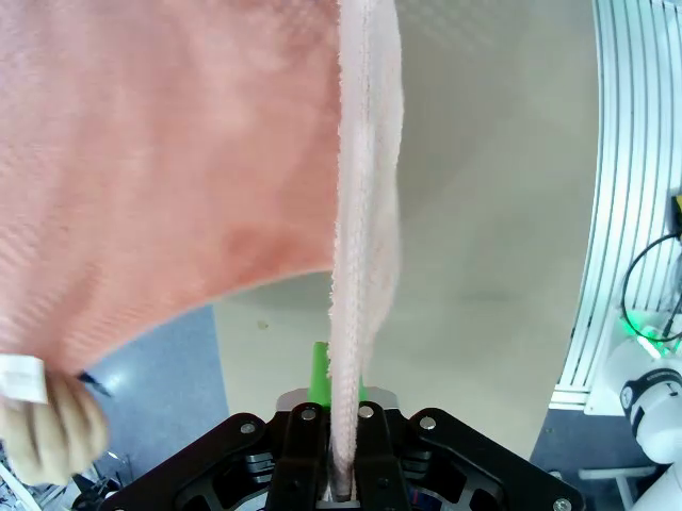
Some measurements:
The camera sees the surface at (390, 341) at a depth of 58.9 centimeters.
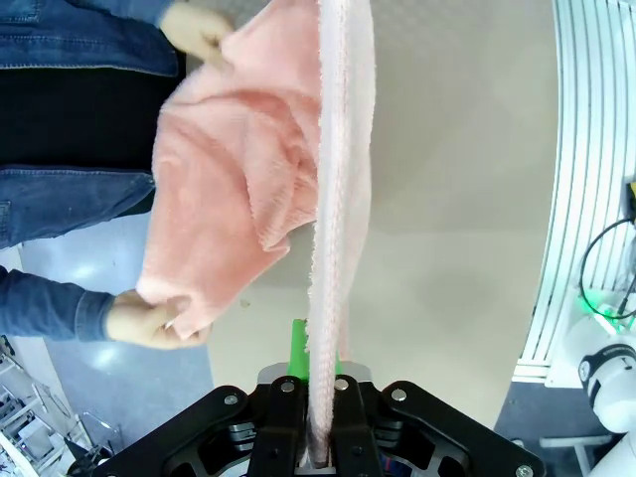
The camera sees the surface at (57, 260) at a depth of 223.7 centimeters.
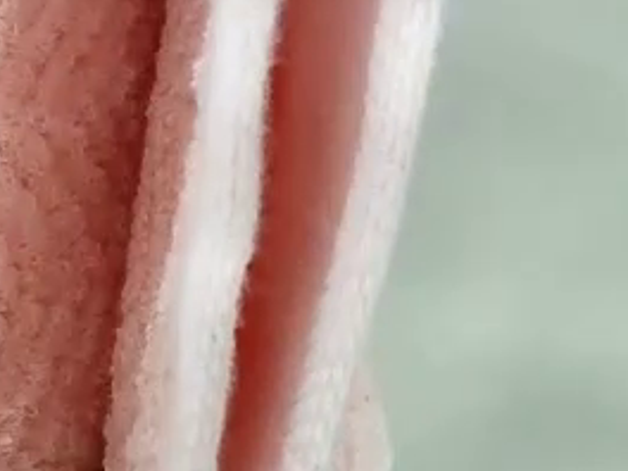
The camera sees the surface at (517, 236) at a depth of 52.7 centimeters.
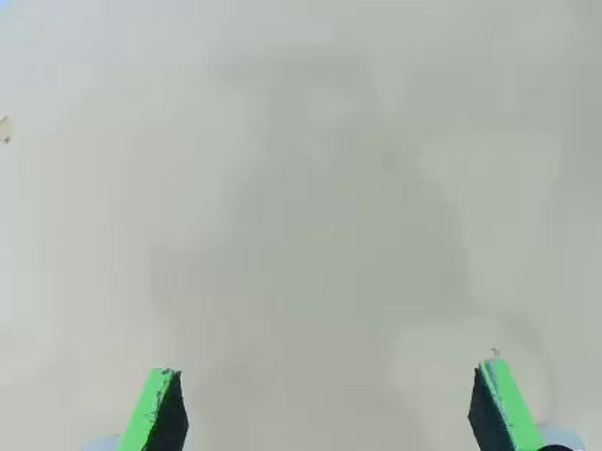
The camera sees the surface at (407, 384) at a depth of 24.2 centimeters.
